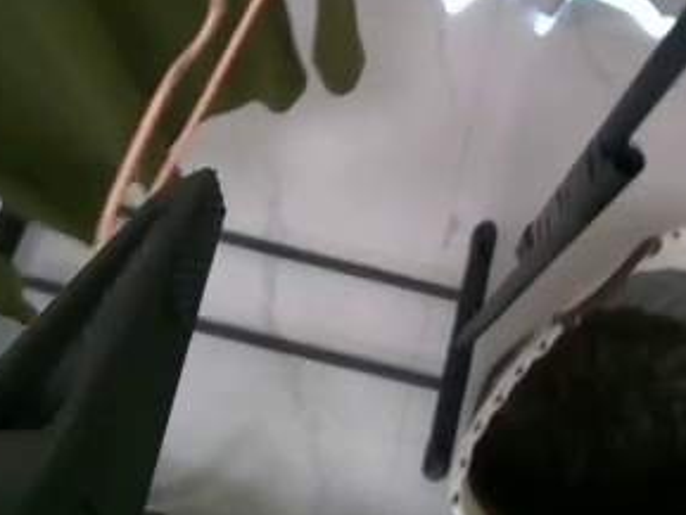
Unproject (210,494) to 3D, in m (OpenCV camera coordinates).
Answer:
(-0.184, 0.337, 1.151)

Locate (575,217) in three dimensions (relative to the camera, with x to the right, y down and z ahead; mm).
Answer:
(177, -31, 561)

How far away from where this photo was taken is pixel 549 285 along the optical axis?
3.987 feet

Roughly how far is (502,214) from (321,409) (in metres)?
0.424

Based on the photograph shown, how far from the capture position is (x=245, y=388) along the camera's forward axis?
1.189 meters

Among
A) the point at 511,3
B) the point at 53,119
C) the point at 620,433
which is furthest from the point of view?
the point at 511,3

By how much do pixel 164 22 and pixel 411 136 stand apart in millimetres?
729

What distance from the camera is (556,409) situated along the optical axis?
115.4 cm

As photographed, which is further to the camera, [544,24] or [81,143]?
[544,24]

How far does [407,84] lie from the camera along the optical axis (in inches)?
51.75

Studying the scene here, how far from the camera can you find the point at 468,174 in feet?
4.162

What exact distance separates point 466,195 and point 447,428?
37.7 cm

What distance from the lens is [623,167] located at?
0.475 m

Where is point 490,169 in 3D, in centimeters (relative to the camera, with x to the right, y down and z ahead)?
(25.2, -15.0, 127.2)

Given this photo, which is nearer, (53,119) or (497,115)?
(53,119)

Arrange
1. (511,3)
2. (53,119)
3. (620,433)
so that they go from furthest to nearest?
(511,3) → (620,433) → (53,119)

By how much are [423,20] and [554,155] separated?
0.341 metres

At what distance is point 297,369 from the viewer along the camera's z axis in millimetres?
1193

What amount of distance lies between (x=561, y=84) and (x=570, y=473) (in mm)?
666

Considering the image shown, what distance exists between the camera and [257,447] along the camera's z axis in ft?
3.833

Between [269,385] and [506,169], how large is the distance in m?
0.521

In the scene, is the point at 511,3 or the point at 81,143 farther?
the point at 511,3

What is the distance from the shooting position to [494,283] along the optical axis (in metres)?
1.212
